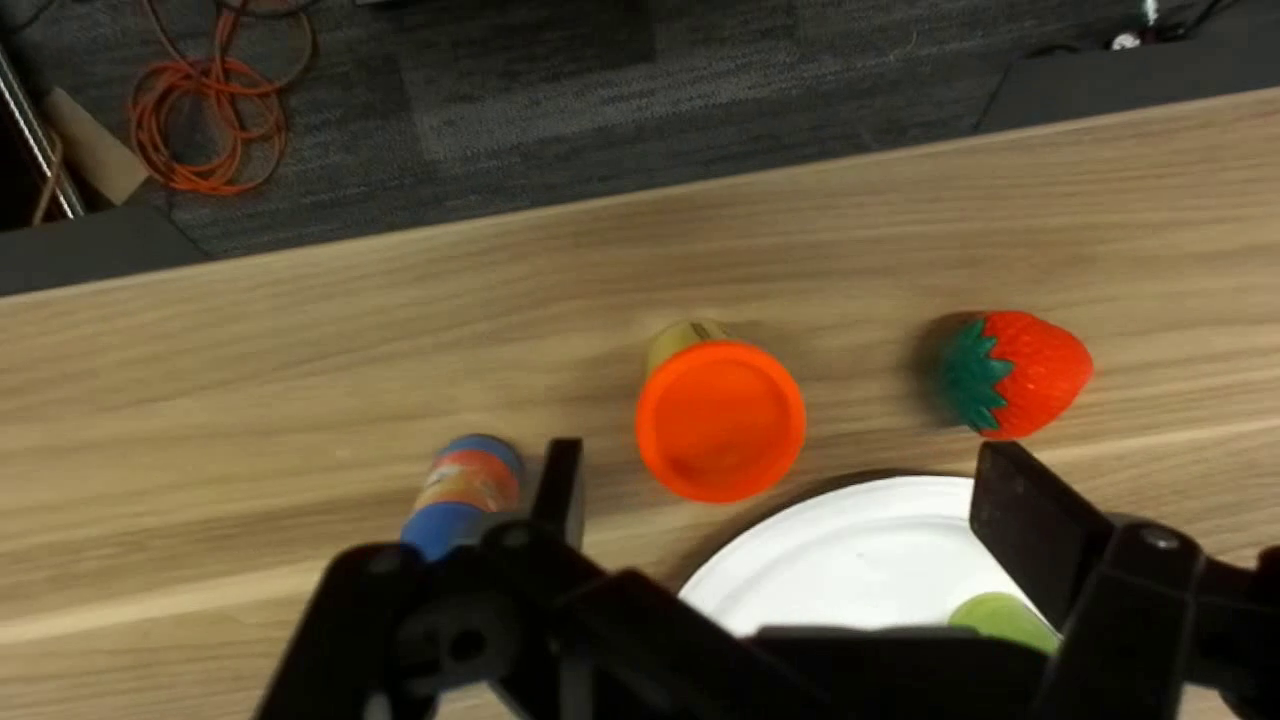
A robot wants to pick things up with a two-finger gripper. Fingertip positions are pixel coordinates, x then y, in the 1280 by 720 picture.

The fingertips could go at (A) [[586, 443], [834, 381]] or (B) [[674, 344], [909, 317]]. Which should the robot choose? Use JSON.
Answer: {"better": "A", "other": "finger_hits_object"}

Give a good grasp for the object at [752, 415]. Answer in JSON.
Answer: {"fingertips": [[606, 433], [809, 351]]}

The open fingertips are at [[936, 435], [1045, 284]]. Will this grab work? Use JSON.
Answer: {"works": true}

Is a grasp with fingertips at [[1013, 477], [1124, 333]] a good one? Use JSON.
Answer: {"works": false, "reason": "misses"}

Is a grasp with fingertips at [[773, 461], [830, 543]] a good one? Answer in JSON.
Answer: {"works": true}

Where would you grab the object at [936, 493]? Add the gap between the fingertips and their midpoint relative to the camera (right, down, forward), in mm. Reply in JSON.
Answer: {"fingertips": [[783, 463], [823, 540]], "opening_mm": 39, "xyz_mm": [63, 54, 287]}

